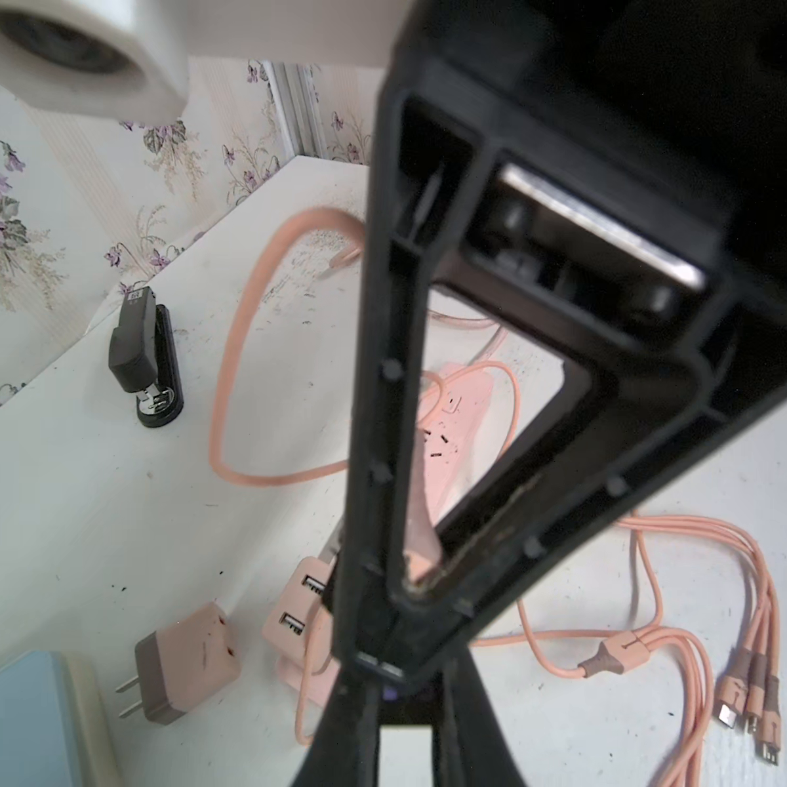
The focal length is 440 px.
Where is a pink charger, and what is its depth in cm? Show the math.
Pixel: (186, 664)
Endpoints: (150, 633), (199, 703)
Size in the image = sqrt((199 - 150)**2 + (703 - 633)**2) = 85 px
Actual size ~ 4.5 cm
Depth = focal length * actual size / size in the image = 440 * 4.5 / 85 = 23.3 cm
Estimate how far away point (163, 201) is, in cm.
54.4
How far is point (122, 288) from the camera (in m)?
0.52
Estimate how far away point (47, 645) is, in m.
0.28
